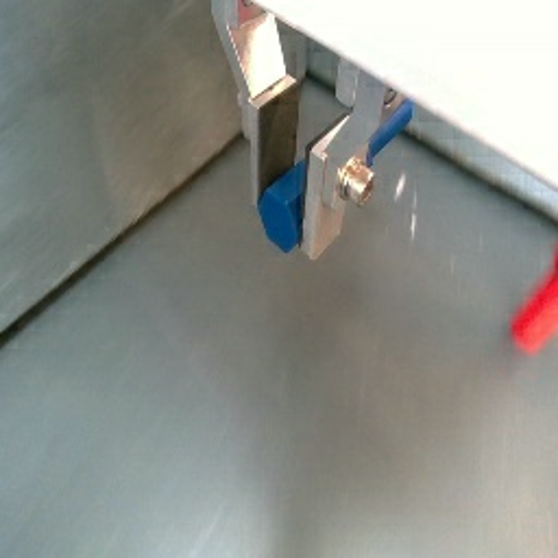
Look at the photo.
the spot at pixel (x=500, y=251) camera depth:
21.9 centimetres.
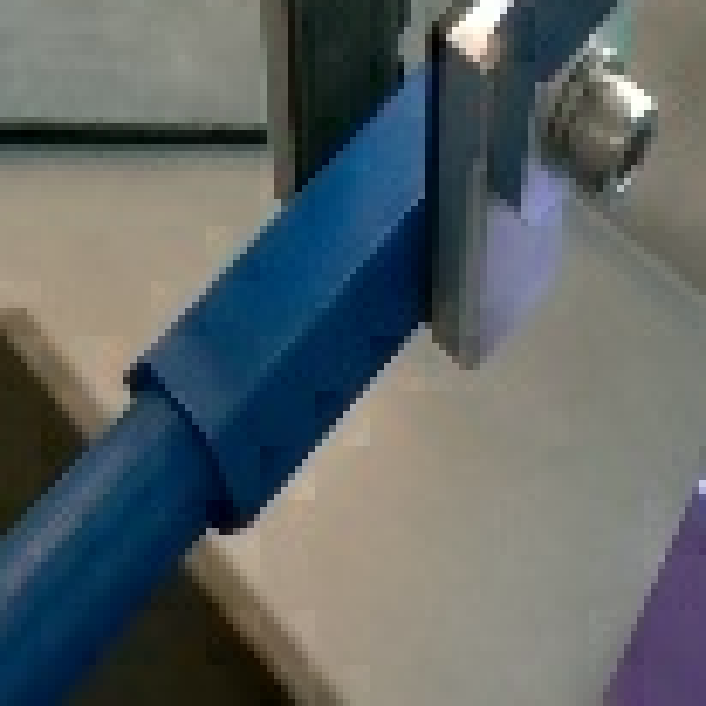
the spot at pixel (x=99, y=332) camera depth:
30.1 centimetres.
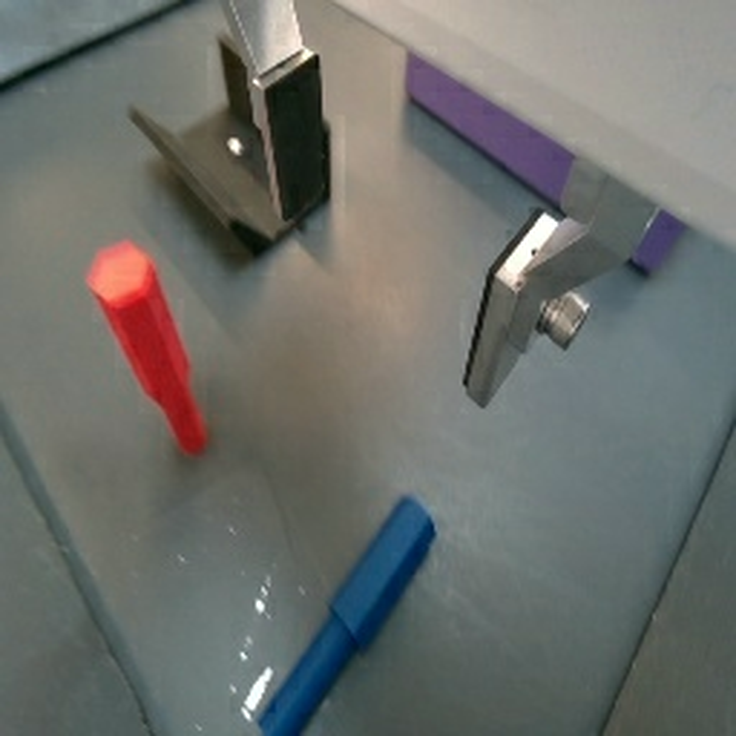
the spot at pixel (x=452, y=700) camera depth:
20.0 centimetres.
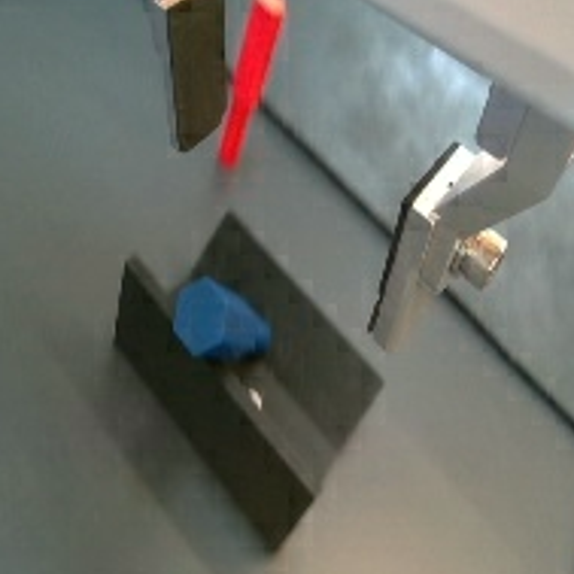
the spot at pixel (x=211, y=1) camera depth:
14.5 centimetres.
